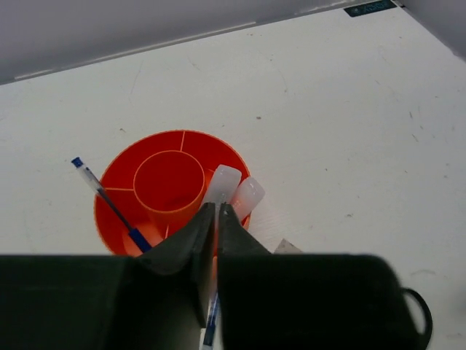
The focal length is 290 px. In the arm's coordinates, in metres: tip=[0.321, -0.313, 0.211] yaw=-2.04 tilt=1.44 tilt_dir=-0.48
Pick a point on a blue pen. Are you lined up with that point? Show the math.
Blue pen: at (138, 236)
Going straight down, the gripper lands at: (218, 286)
Gap right in the image ≈ -0.079 m
Gap up in the image ≈ 0.034 m
Image right, in the arm's axes = (cos(yaw), sin(yaw)) = (cos(-2.04), sin(-2.04)) = (-0.452, -0.892)
Image up, in the arm's axes = (-sin(yaw), cos(yaw)) = (0.892, -0.452)
Move = gap right · image right + gap up · image up = -0.079 · (-0.452, -0.892) + 0.034 · (0.892, -0.452) = (0.066, 0.055) m
New position = tip + move = (0.321, -0.313) + (0.066, 0.055) = (0.387, -0.258) m
Distance to move = √(0.066² + 0.055²) = 0.086 m
Lined up (within 0.02 m)? 0.086 ≥ 0.02, so no
